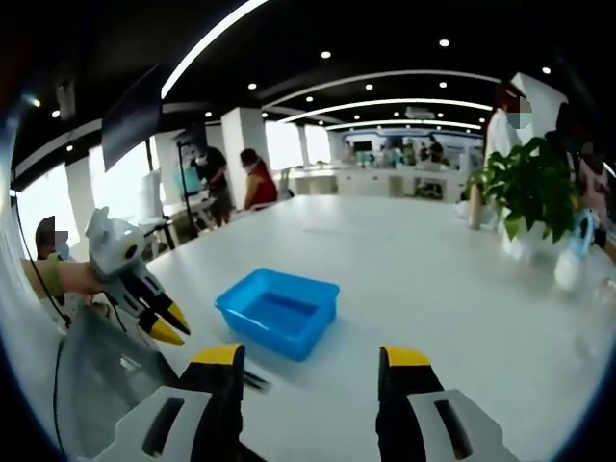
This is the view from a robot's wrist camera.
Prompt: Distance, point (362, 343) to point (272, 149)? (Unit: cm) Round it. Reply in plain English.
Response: Taking depth into account, point (362, 343) and point (272, 149) are 526 centimetres apart.

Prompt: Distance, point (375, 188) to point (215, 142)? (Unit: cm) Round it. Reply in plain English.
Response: Taking depth into account, point (375, 188) and point (215, 142) are 368 centimetres apart.

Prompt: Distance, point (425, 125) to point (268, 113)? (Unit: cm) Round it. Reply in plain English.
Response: Taking depth into account, point (425, 125) and point (268, 113) are 406 centimetres apart.

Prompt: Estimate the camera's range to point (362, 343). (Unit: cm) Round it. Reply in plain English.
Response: Point (362, 343) lies at roughly 26 centimetres from the camera.

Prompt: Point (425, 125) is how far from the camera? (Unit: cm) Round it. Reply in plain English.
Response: Point (425, 125) is at a depth of 403 centimetres.

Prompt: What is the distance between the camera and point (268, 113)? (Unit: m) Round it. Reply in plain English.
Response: The camera is separated from point (268, 113) by 4.08 metres.

